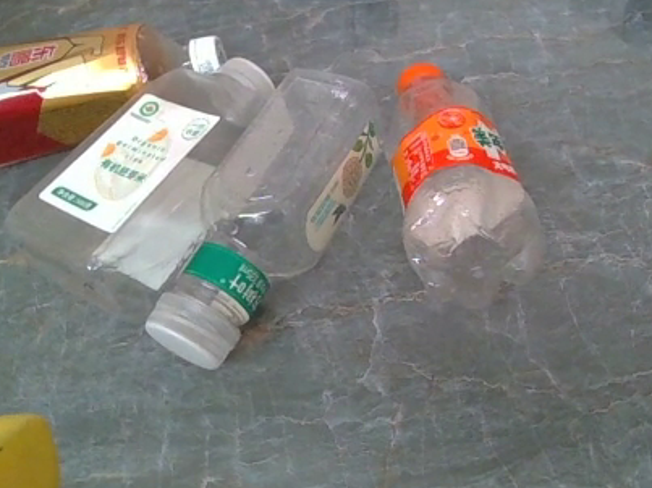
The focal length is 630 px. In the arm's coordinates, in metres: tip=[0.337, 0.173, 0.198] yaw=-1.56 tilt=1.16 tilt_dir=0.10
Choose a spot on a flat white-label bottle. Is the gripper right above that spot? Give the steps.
Flat white-label bottle: pixel (128, 188)
Spot straight below the gripper: below the picture
Offset right in the picture: about -0.151 m
Offset up in the picture: about 0.183 m
Picture right, in the arm's axes = (cos(yaw), sin(yaw)) = (cos(-1.56), sin(-1.56)) = (0.011, -1.000)
Picture up, in the arm's axes = (-sin(yaw), cos(yaw)) = (1.000, 0.011)
Move = offset right * picture right + offset up * picture up = -0.151 * (0.011, -1.000) + 0.183 * (1.000, 0.011) = (0.181, 0.153) m
Goal = tip + move = (0.337, 0.173) + (0.181, 0.153) = (0.518, 0.326) m
Distance to move = sqrt(0.181^2 + 0.153^2) = 0.237 m
Lined up (within 0.02 m)? 0.237 >= 0.02, so no
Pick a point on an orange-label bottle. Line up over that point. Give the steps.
Orange-label bottle: pixel (460, 170)
Spot straight below the gripper: below the picture
Offset right in the picture: about 0.018 m
Offset up in the picture: about 0.164 m
Picture right, in the arm's axes = (cos(yaw), sin(yaw)) = (cos(-1.56), sin(-1.56)) = (0.011, -1.000)
Picture up, in the arm's axes = (-sin(yaw), cos(yaw)) = (1.000, 0.011)
Move = offset right * picture right + offset up * picture up = 0.018 * (0.011, -1.000) + 0.164 * (1.000, 0.011) = (0.164, -0.016) m
Goal = tip + move = (0.337, 0.173) + (0.164, -0.016) = (0.501, 0.157) m
Distance to move = sqrt(0.164^2 + (-0.016)^2) = 0.165 m
Lined up before moving (within 0.02 m)? 0.165 >= 0.02, so no
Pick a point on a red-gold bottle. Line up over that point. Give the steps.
Red-gold bottle: pixel (41, 91)
Spot straight below the gripper: below the picture
Offset right in the picture: about -0.227 m
Offset up in the picture: about 0.267 m
Picture right, in the arm's axes = (cos(yaw), sin(yaw)) = (cos(-1.56), sin(-1.56)) = (0.011, -1.000)
Picture up, in the arm's axes = (-sin(yaw), cos(yaw)) = (1.000, 0.011)
Move = offset right * picture right + offset up * picture up = -0.227 * (0.011, -1.000) + 0.267 * (1.000, 0.011) = (0.265, 0.230) m
Goal = tip + move = (0.337, 0.173) + (0.265, 0.230) = (0.602, 0.403) m
Distance to move = sqrt(0.265^2 + 0.230^2) = 0.351 m
Lined up before moving (within 0.02 m)? 0.351 >= 0.02, so no
